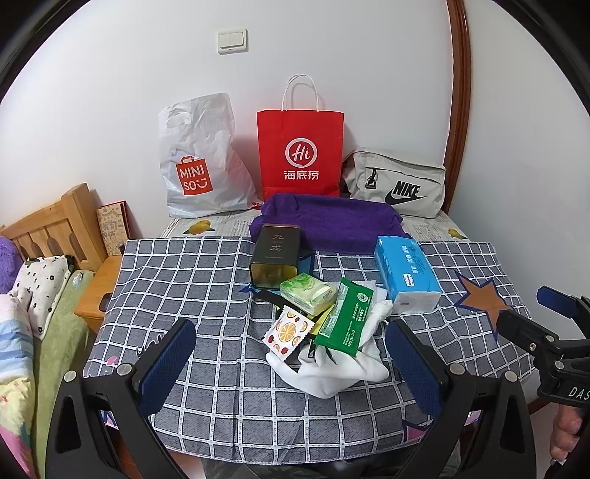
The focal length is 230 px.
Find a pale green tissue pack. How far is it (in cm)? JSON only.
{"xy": [308, 295], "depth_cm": 31.6}
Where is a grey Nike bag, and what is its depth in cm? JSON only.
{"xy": [398, 184], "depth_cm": 58.5}
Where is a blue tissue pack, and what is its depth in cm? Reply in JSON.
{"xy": [406, 272], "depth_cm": 34.4}
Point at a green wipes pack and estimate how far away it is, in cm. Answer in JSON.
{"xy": [345, 322], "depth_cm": 28.6}
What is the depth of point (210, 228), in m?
0.552
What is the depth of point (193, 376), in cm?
26.3
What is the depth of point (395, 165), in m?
0.583
